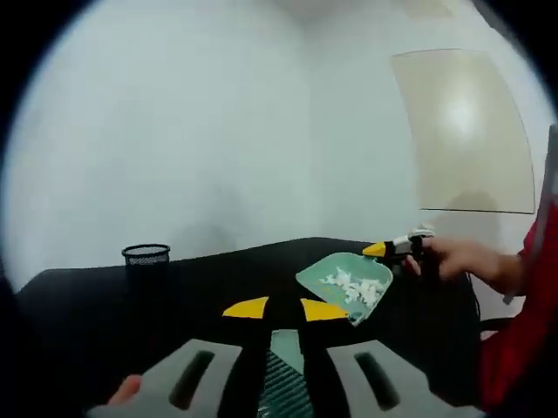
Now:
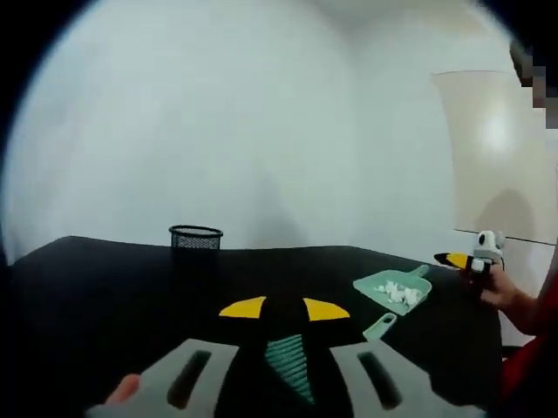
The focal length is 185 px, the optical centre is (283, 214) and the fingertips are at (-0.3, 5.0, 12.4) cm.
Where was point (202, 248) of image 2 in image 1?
[153, 264]
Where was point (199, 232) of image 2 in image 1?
[148, 250]
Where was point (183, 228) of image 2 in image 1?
[134, 249]
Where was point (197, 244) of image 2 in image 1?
[148, 261]
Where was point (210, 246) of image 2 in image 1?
[160, 261]
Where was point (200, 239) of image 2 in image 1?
[149, 258]
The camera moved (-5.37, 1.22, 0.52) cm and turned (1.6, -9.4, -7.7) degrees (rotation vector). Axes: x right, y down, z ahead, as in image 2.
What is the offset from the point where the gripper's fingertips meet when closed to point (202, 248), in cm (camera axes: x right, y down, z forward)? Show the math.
Match in image 1: (153, 264)
Lens distortion: too large to triangulate
Depth by eye: about 23.7 cm
Right of the camera: about -11.2 cm
Down from the camera: about 4.8 cm
Offset = (right, down, depth) - fingertips = (-11.2, 4.8, 23.7) - (-0.3, 5.0, 12.4) = (-10.9, -0.2, 11.3) cm
Would closing now pinch that exact spot? no
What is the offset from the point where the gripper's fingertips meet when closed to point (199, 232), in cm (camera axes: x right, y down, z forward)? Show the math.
Match in image 1: (148, 250)
Lens distortion: too large to triangulate
Depth by eye: about 28.5 cm
Right of the camera: about -14.1 cm
Down from the camera: about 3.0 cm
Offset = (right, down, depth) - fingertips = (-14.1, 3.0, 28.5) - (-0.3, 5.0, 12.4) = (-13.8, -2.0, 16.1) cm
Would closing now pinch that exact spot? no
